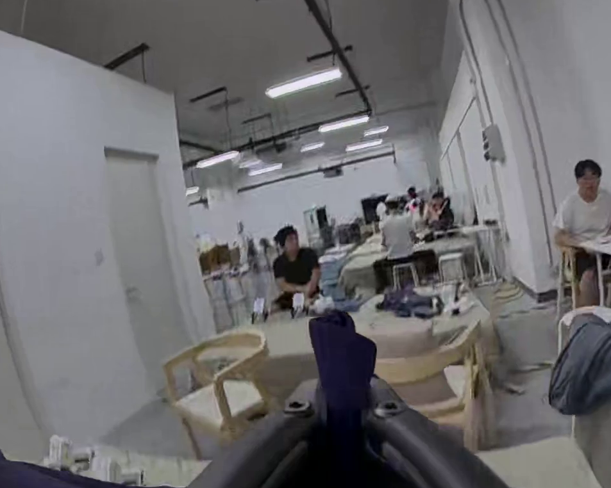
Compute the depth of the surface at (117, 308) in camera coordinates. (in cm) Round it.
284 cm.
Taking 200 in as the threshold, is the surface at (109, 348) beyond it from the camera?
No.
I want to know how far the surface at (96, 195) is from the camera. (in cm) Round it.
281 cm.
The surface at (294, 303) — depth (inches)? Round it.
121 in.
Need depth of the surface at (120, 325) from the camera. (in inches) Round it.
112 in.
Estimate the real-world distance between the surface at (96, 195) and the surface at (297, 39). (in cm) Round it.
616 cm.
